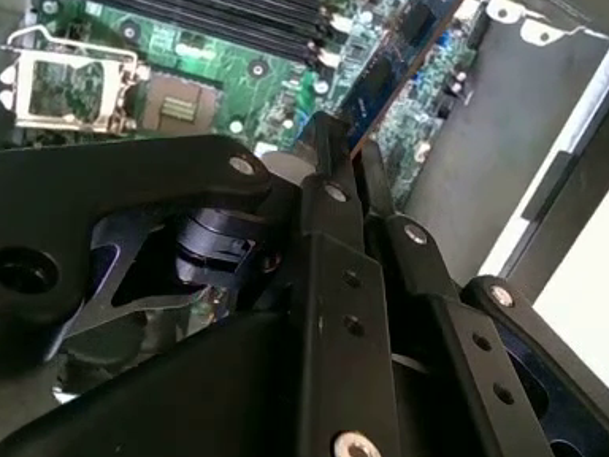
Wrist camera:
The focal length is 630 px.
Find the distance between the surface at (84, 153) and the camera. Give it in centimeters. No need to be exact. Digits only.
9
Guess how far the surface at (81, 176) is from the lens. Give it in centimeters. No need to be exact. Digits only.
9
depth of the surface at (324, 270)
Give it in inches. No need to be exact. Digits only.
4
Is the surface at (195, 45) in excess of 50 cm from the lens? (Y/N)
N
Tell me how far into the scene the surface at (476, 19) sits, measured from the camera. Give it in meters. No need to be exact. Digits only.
0.35
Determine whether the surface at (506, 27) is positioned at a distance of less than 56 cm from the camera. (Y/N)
Y
